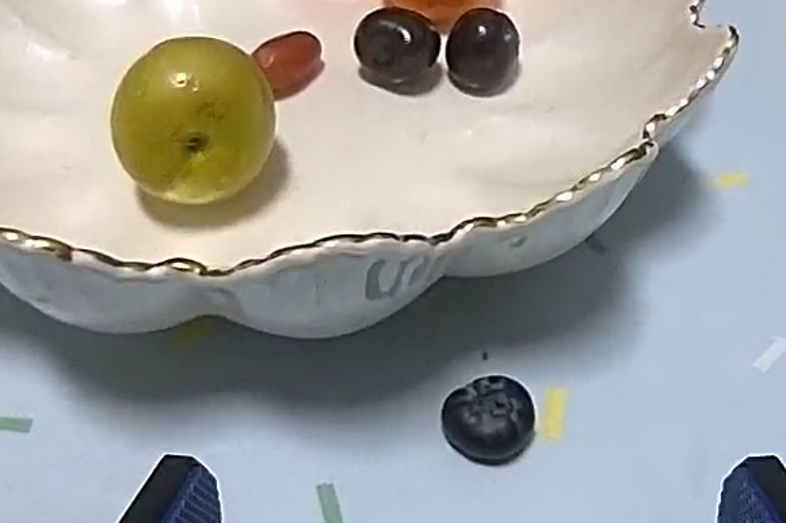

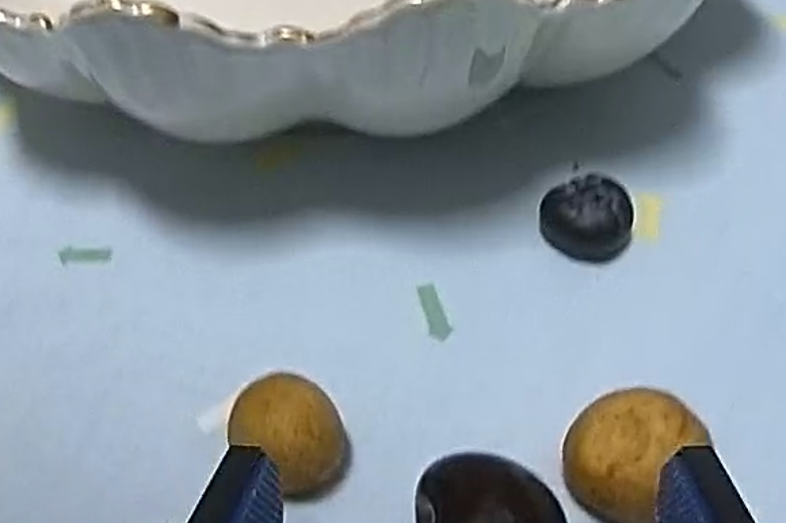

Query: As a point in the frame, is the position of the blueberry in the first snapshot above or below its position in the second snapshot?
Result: below
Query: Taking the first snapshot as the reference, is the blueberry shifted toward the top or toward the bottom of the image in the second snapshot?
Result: toward the top
